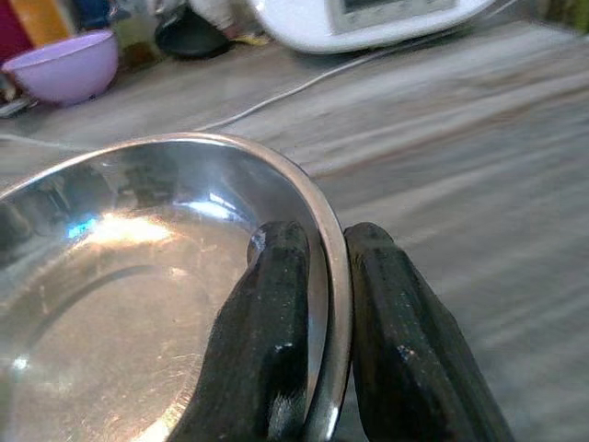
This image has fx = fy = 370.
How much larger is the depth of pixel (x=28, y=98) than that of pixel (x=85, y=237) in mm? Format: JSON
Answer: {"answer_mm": 289}
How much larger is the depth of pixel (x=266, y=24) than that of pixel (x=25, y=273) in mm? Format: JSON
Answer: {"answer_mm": 199}
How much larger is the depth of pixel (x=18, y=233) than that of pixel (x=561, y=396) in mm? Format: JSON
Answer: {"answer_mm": 58}
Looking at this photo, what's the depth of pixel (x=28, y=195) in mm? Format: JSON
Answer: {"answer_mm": 154}
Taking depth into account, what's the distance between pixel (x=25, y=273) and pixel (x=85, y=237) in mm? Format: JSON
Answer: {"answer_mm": 26}
